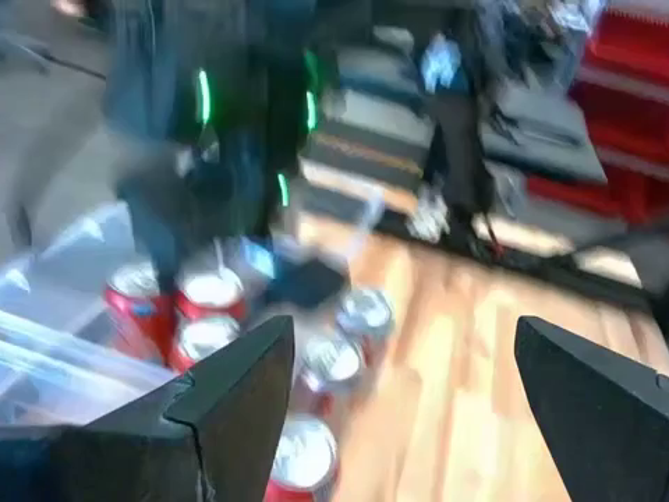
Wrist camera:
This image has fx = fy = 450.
The estimated distance from the surface at column 308, row 221 to the surface at column 160, row 360 is 389 mm.
The surface at column 28, row 27 and the surface at column 160, row 360 differ in depth, and the closer of them is the surface at column 160, row 360.
Along the optical axis, the surface at column 428, row 367 is offset behind the surface at column 381, row 462 by 111 mm.
The estimated depth of the surface at column 162, row 377 from the camera is 325 mm.
Along the camera's viewing axis, the surface at column 308, row 221 is 791 mm out.
